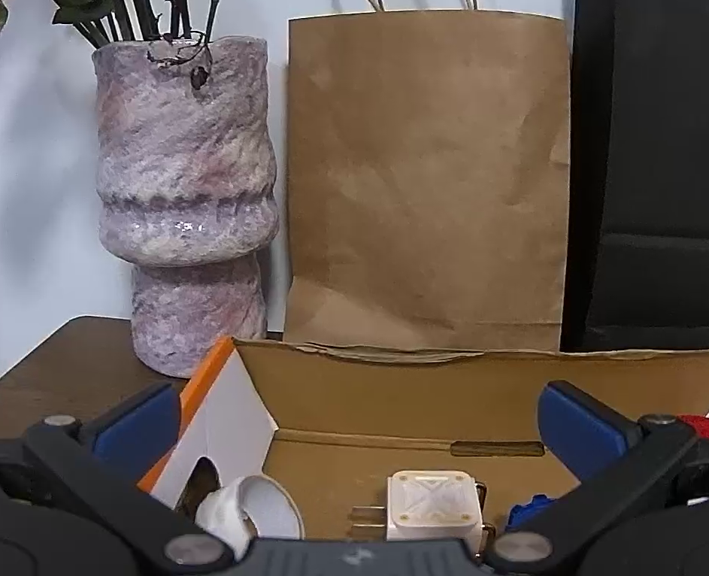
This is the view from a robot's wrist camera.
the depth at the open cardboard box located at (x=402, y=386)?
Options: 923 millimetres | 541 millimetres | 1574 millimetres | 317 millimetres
317 millimetres
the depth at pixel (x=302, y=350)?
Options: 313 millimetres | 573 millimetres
313 millimetres
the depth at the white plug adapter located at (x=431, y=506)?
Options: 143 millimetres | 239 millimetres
239 millimetres
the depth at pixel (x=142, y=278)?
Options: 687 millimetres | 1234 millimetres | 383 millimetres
383 millimetres
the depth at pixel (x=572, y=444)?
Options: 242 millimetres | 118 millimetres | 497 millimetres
118 millimetres
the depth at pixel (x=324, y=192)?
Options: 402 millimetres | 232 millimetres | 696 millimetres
402 millimetres
